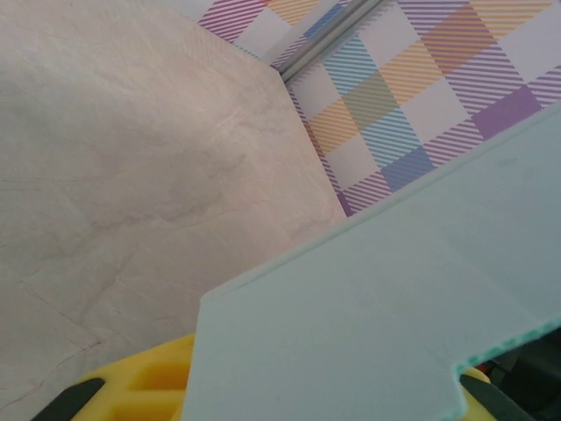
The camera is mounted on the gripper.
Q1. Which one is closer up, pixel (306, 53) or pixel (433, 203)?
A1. Pixel (433, 203)

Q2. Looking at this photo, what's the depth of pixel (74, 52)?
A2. About 31.4 centimetres

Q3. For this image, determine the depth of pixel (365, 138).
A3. About 68.8 centimetres

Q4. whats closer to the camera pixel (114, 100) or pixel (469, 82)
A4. Pixel (114, 100)

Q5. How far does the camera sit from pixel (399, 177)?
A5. About 65.2 centimetres

